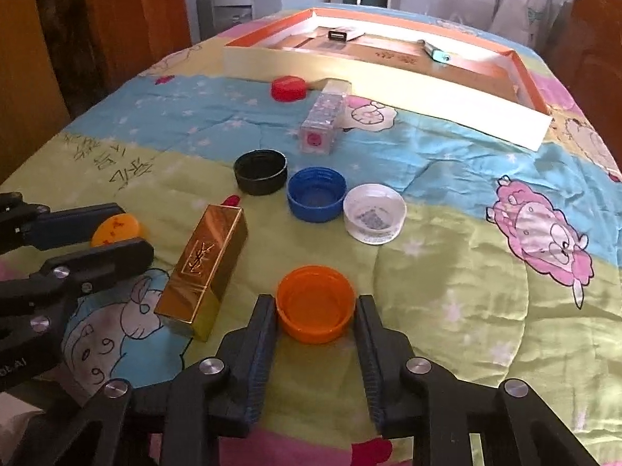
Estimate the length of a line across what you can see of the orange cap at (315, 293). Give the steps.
Physical size ≈ 3.1 cm
Endpoints: (315, 264), (315, 345)
Size in pixels = 345 − 264 = 81 px
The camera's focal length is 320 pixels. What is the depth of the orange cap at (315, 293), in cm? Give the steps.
Distance = focal length × physical size / size in pixels = 320 × 3.1 / 81 = 12.2 cm
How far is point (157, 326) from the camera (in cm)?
12.0
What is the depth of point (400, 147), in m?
0.206
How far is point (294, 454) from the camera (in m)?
0.089
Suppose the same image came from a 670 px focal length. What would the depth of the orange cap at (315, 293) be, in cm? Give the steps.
Distance = focal length × physical size / size in pixels = 670 × 3.1 / 81 = 25.6 cm
